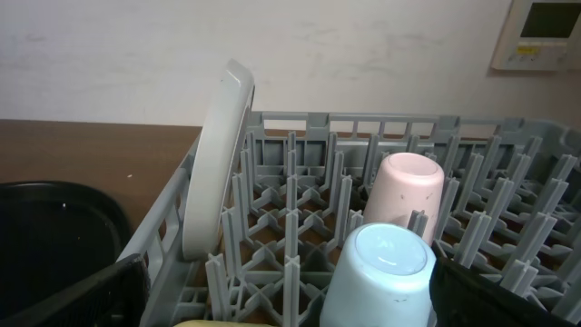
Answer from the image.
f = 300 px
Checking: how far is the spot at pixel [301, 141] from my camera right now, in centimetres? Format: JSON
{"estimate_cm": 43.8}
The spot at pixel [164, 132] is further than the spot at pixel [396, 187] by how much, in centimetres? Format: JSON
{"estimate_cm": 34.5}
If you stretched a string from the spot at pixel [404, 144] straight to the spot at pixel [152, 233], how long would it be, in centimetres? Format: JSON
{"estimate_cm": 35.5}
Which is further off, the spot at pixel [152, 233] or the spot at pixel [365, 83]? Format: JSON
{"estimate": "spot at pixel [365, 83]"}
Can you tell how far the spot at pixel [404, 144] is from the camera, in centimetres? Format: JSON
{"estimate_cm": 43.1}
what is distance of the spot at pixel [311, 25] to the camera
(in centimetres) Format: JSON
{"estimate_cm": 53.2}
How far does the spot at pixel [365, 83] sit from the spot at pixel [164, 132], in centimetres? Format: JSON
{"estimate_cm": 41.7}
Between the spot at pixel [301, 141] and the spot at pixel [311, 25], what's the distance, in centimetres? Format: JSON
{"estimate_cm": 23.7}
